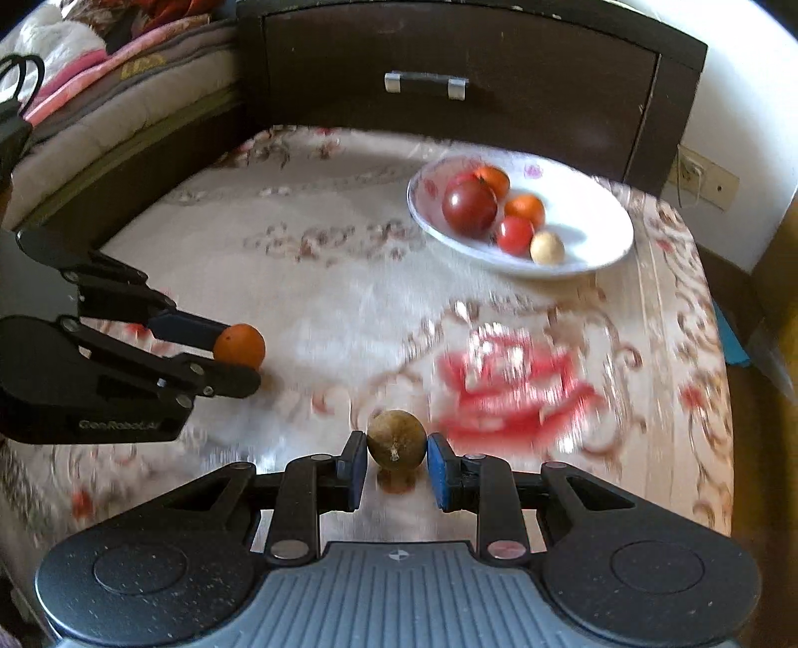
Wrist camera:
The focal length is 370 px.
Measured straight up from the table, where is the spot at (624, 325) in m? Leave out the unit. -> 0.000
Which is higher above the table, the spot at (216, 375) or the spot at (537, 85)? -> spot at (537, 85)
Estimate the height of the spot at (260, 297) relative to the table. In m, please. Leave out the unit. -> 0.000
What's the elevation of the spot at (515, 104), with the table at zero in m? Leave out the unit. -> 0.076
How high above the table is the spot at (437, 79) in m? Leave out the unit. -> 0.095
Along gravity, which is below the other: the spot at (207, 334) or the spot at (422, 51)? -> spot at (207, 334)
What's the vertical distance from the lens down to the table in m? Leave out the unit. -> 0.174
